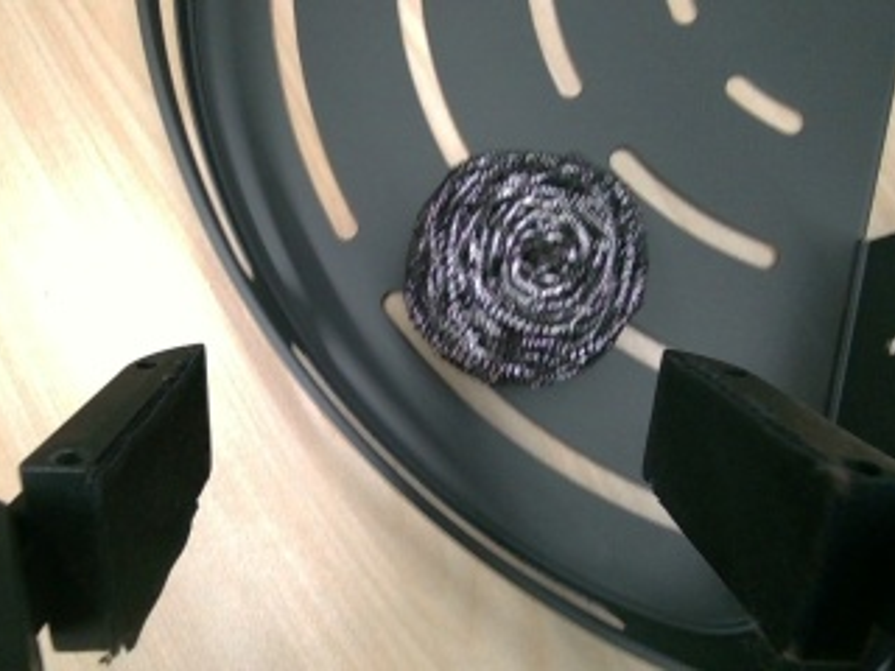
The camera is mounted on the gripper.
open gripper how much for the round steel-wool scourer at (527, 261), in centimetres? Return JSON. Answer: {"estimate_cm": 5.7}
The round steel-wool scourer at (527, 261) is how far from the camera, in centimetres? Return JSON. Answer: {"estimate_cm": 14.3}
